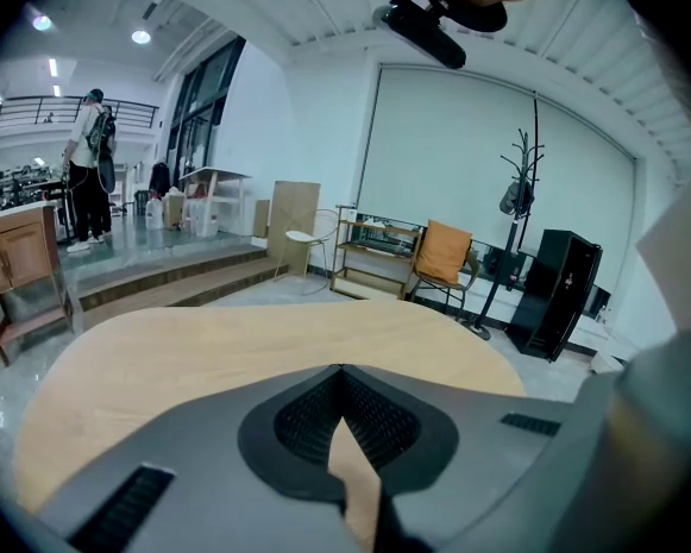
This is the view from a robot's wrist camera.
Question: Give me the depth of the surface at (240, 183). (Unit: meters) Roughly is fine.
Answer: Somewhere near 1.77 meters.

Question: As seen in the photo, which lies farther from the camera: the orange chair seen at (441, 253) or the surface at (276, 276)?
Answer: The surface at (276, 276) lies farther out.

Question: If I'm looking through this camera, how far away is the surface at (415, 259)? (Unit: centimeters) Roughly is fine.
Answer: Its depth is about 147 centimeters.

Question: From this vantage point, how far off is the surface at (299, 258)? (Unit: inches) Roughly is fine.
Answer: I'd estimate 78 inches.

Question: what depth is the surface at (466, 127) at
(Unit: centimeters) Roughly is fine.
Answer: The camera is 131 centimeters from the surface at (466, 127).

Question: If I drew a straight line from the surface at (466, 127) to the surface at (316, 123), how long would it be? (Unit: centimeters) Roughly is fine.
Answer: The distance is about 155 centimeters.

